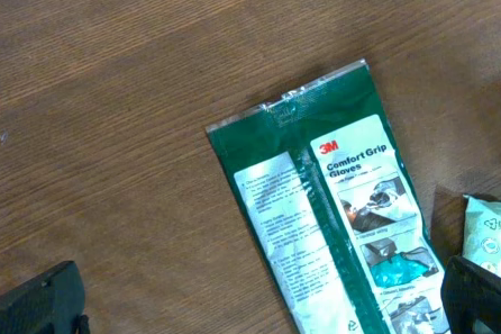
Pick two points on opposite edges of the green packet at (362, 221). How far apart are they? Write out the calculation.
True size ~ 13.3 cm
Opposite edges: (265, 258), (417, 201)
Size in the image = sqrt((417 - 265)**2 + (258 - 201)**2) = 162 px
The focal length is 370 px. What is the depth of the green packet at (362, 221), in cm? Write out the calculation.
Depth = focal length * true size / size in the image = 370 * 13.3 / 162 = 30.4 cm
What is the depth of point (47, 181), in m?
0.302
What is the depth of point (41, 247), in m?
0.300
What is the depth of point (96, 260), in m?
0.303
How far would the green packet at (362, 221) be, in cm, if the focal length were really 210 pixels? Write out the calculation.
Depth = focal length * true size / size in the image = 210 * 13.3 / 162 = 17.2 cm
